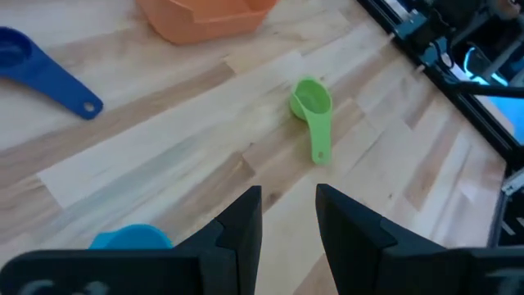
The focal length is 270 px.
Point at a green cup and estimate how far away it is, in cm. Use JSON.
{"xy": [312, 102], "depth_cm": 43.2}
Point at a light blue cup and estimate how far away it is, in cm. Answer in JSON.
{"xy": [137, 237], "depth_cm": 23.5}
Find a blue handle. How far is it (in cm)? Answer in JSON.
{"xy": [28, 66], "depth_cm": 26.0}
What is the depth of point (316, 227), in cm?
35.1
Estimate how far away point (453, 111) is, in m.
0.665
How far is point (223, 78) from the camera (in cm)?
39.4
